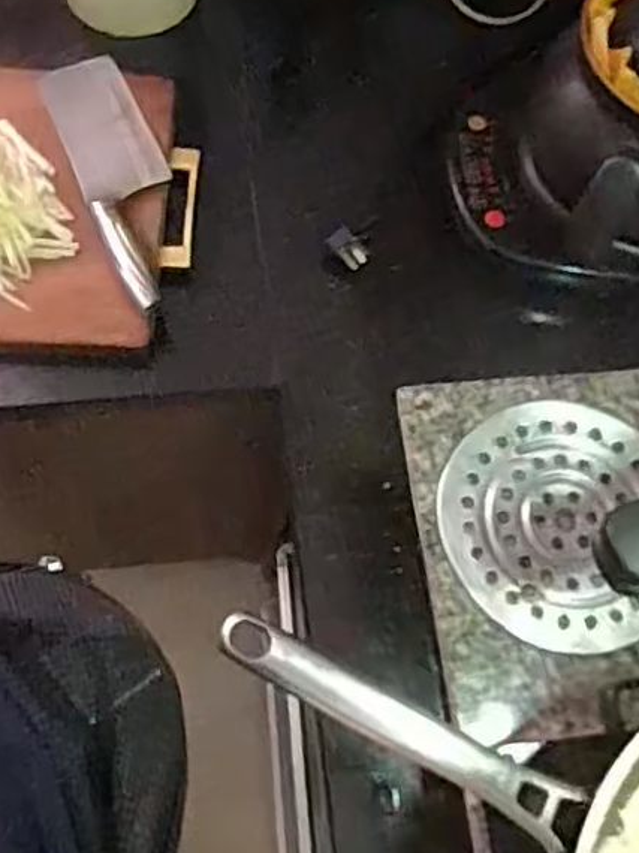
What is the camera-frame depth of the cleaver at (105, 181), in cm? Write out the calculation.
Edges: (52, 70), (152, 312)
Actual span across the view ≈ 22.3 cm
Span in pixels = √((152 − 52)² + (312 − 70)²) = 262 px
Focal length ≈ 910 px
Distance from the camera = focal length × actual span / span in pixels = 910 × 22.3 / 262 = 77.5 cm
